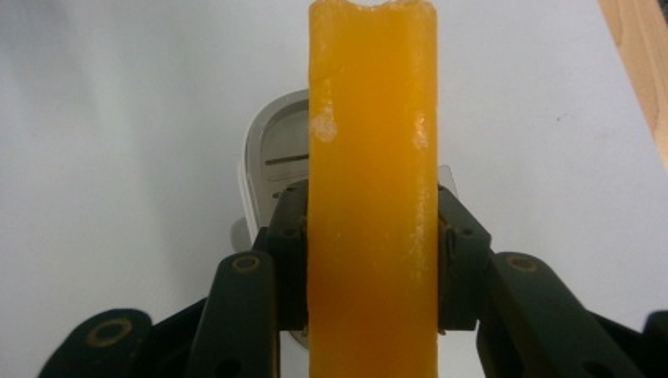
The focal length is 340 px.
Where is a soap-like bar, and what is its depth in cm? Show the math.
Position in the image: (372, 71)
Endpoints: (309, 188), (437, 188)
Size in pixels = 437 - 309 = 128 px
True size ≈ 3.0 cm
Depth = focal length · true size / size in pixels = 340 · 3.0 / 128 = 8.0 cm
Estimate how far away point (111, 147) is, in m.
0.21
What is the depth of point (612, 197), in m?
0.21
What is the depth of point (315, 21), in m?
0.08
